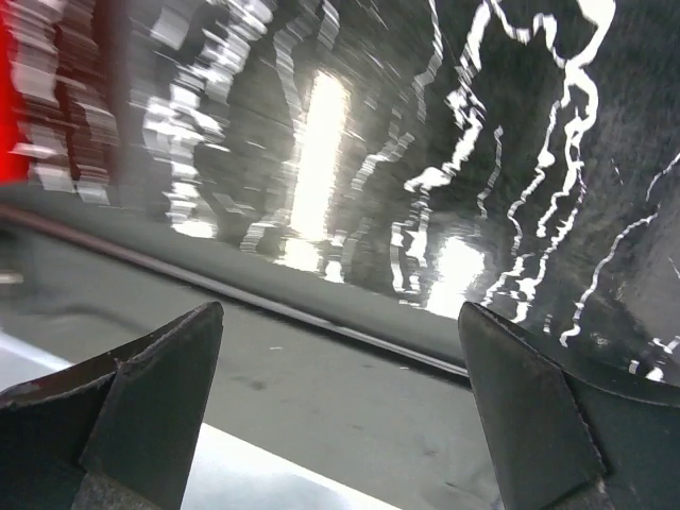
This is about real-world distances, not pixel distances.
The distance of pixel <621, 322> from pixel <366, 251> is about 15 cm.
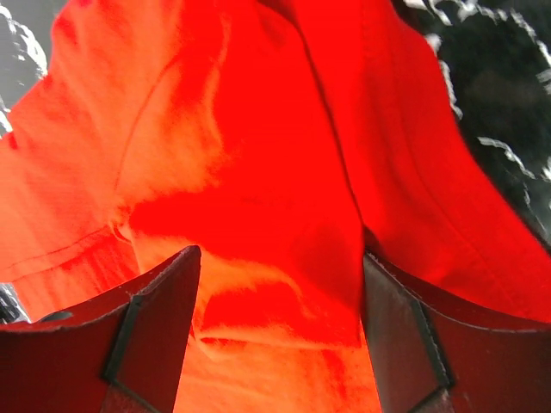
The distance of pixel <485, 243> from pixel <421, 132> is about 5 cm.
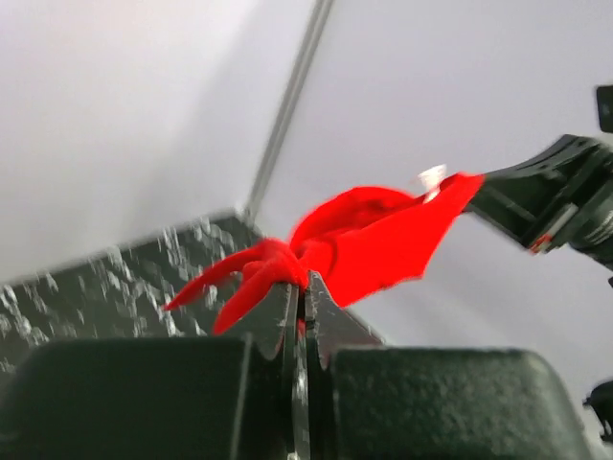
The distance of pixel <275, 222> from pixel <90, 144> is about 58 cm.
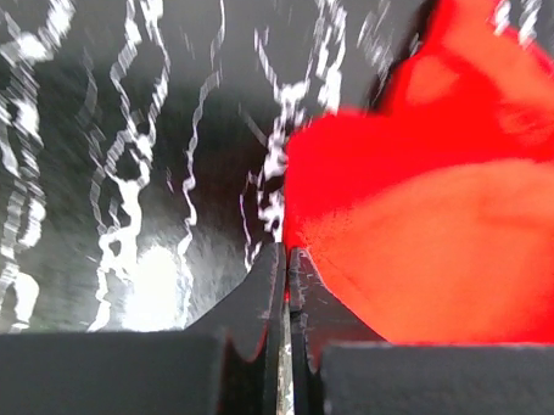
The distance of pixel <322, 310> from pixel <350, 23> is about 30 cm.
